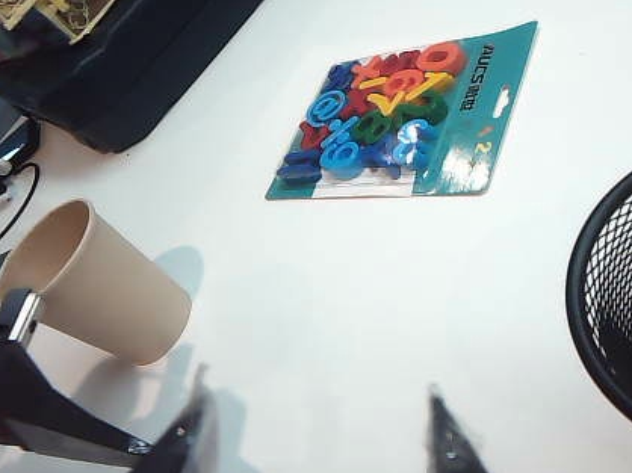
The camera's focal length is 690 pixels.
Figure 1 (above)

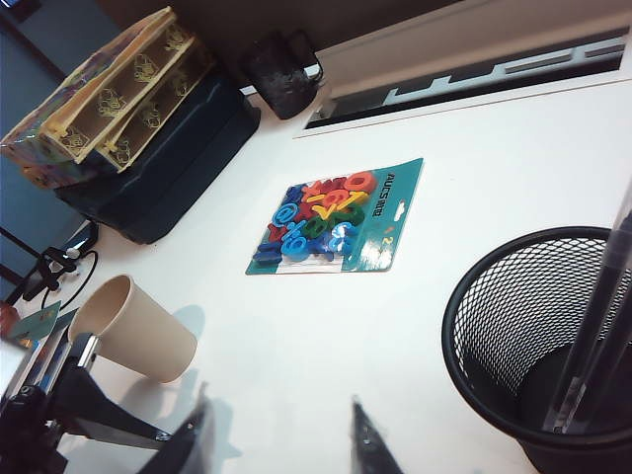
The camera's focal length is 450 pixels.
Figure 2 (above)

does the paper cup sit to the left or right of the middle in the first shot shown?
left
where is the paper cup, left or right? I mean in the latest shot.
left
